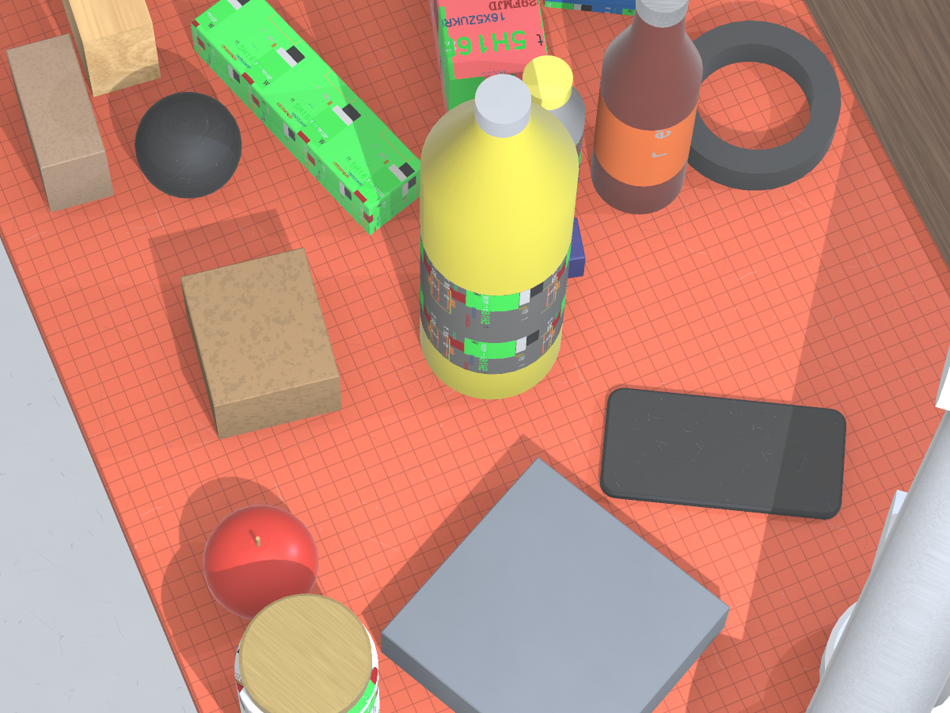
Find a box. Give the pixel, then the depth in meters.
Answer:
(309,109), 1.985 meters

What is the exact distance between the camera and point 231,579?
1845mm

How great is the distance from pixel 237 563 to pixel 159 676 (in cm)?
88.7

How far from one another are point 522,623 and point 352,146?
32.9 centimetres

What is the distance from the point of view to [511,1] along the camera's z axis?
1977 millimetres

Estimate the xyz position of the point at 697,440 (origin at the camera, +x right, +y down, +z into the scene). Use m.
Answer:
(0.136, 0.051, 1.935)

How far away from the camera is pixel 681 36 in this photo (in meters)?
1.835

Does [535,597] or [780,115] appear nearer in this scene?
[535,597]

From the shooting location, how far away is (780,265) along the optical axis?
1.991m

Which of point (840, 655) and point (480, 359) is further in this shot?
point (480, 359)

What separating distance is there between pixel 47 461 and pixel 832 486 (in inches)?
41.07

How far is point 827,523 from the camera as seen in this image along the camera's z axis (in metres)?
1.924

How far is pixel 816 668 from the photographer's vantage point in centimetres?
188.7

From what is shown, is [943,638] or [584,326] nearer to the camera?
[943,638]

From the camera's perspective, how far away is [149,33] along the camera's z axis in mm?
1981

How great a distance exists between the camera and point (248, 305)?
6.284ft

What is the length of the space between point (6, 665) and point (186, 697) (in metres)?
0.157

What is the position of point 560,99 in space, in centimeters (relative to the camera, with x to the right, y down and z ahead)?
(5.1, -15.2, 187.8)
